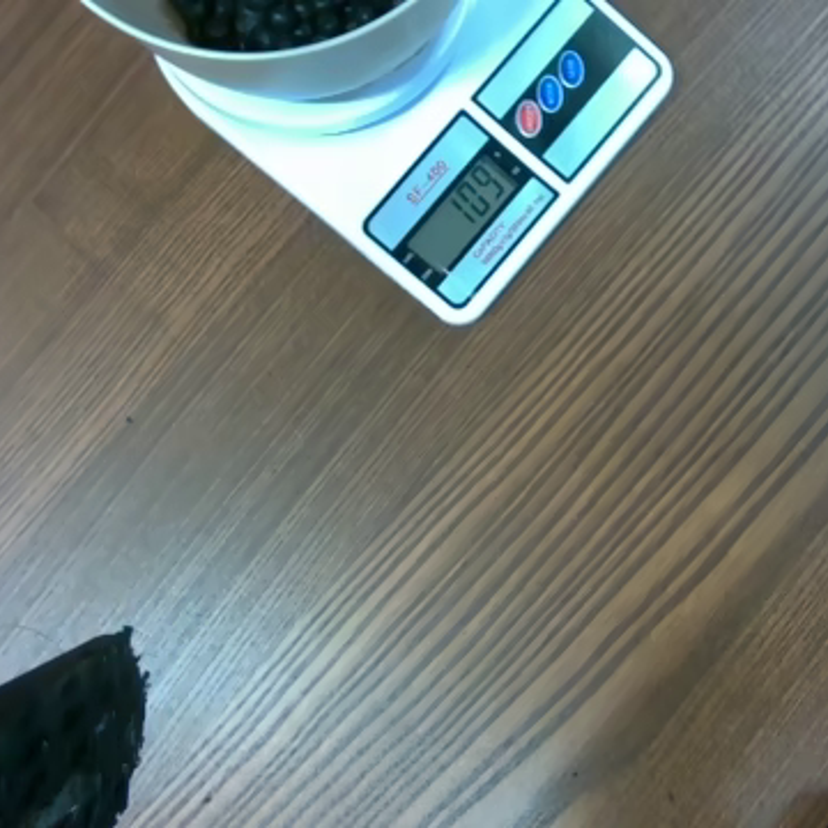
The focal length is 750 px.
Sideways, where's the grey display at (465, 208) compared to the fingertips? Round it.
Left: 2 cm
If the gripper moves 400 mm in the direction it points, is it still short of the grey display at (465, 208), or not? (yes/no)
No
